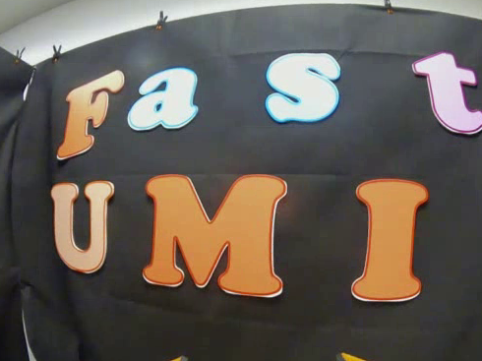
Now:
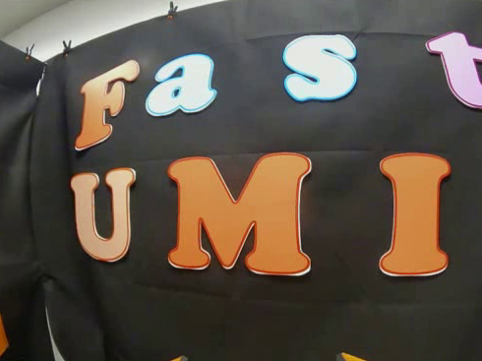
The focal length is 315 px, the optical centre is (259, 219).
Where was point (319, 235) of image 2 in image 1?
[292, 258]
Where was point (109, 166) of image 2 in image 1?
[89, 178]
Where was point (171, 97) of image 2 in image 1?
[153, 112]
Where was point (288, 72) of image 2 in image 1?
[271, 91]
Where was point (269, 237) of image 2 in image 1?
[242, 258]
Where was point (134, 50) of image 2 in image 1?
[121, 60]
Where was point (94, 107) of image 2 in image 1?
[78, 117]
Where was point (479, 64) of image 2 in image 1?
[466, 87]
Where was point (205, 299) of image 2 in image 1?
[178, 315]
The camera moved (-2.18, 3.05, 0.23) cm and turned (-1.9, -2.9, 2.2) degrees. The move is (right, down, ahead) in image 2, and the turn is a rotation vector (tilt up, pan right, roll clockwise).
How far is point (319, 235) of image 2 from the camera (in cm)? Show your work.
In image 1: (292, 258)
Lens distortion: too large to triangulate
Depth by eye ≈ 68.4 cm
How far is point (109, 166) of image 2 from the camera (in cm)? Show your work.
In image 1: (89, 178)
Lens distortion: too large to triangulate
Depth by eye ≈ 85.5 cm
